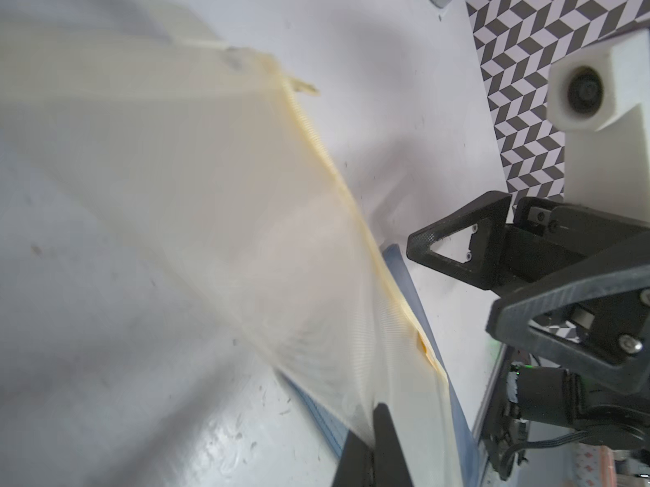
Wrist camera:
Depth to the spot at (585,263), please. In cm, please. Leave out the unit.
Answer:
10.3
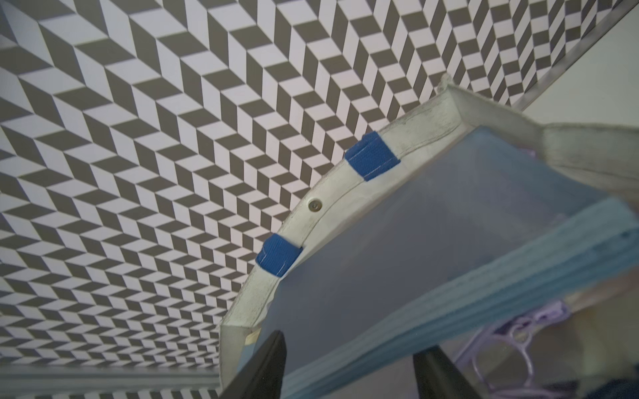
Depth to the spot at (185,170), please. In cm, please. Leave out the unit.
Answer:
30.2
